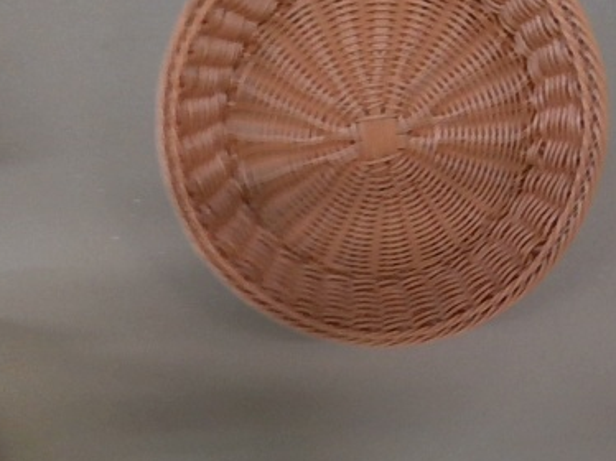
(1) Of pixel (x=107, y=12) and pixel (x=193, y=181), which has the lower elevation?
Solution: Pixel (x=107, y=12)
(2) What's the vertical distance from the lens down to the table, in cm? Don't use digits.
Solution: Forty-eight centimetres
